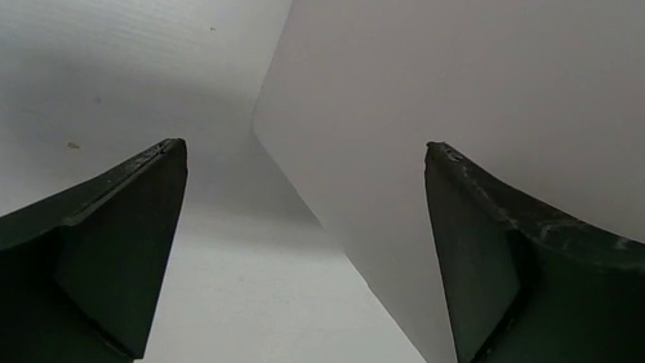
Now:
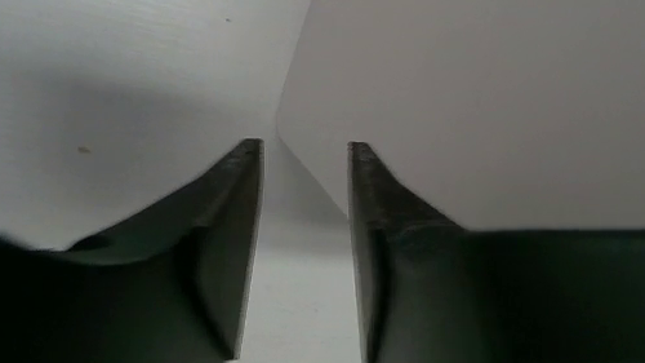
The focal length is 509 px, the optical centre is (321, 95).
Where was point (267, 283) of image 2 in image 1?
[242, 276]
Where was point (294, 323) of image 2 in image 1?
[267, 315]
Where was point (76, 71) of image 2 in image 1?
[68, 73]
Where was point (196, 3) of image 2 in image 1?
[183, 13]
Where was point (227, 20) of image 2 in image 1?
[212, 29]
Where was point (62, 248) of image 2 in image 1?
on the gripper
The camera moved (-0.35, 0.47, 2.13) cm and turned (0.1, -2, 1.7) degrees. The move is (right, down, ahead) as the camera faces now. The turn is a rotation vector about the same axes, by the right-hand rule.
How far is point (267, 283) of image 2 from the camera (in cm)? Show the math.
Match in image 1: (242, 276)
Lens distortion: small
Without the rotation = (242, 276) rotated by (-0.1, 2, -1.7) degrees = (265, 278)
Shift in y = 278 - 283 = -5 px, too small to triangulate
Estimated depth ≈ 33.3 cm
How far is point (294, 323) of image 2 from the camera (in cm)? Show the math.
Match in image 1: (267, 315)
Lens distortion: small
Without the rotation = (267, 315) rotated by (-0.1, 2, -1.7) degrees = (291, 317)
Shift in y = 317 - 323 = -6 px, too small to triangulate
Estimated depth ≈ 35.2 cm
